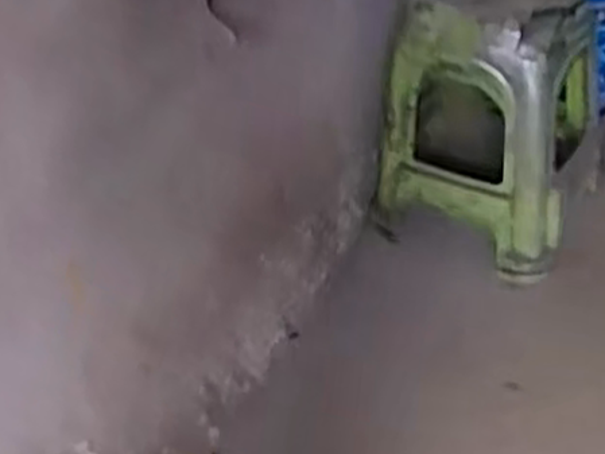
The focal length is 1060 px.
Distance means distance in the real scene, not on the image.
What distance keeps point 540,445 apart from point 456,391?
0.179 metres

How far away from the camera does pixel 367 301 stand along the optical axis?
6.585 ft

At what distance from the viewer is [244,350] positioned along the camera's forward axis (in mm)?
1723

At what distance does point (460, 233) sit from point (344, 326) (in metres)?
0.305

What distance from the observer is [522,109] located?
1719 millimetres

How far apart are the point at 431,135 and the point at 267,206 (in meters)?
0.486

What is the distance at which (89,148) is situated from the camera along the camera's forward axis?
122.9 cm

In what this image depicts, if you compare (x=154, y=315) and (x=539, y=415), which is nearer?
(x=154, y=315)

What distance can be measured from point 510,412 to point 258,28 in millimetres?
737

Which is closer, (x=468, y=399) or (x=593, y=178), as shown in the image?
(x=468, y=399)

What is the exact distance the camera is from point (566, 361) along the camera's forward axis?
1.747 metres

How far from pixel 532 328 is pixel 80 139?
91.5 centimetres

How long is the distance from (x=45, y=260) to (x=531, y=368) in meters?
0.852

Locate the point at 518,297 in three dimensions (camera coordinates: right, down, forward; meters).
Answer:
(0.380, 0.124, 1.851)

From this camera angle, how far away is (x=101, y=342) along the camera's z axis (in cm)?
140.4

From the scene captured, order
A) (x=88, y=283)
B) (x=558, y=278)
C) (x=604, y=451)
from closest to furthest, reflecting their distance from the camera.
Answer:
(x=88, y=283) < (x=604, y=451) < (x=558, y=278)

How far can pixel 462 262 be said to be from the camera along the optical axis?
189.3 centimetres

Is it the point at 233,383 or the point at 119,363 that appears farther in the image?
the point at 233,383

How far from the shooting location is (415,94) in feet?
6.022

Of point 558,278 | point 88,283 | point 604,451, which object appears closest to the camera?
point 88,283

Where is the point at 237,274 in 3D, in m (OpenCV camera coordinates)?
(-0.097, 0.071, 1.625)

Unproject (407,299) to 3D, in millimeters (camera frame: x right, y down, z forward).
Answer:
(195, 135, 1965)

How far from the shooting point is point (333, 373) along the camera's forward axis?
1790 millimetres
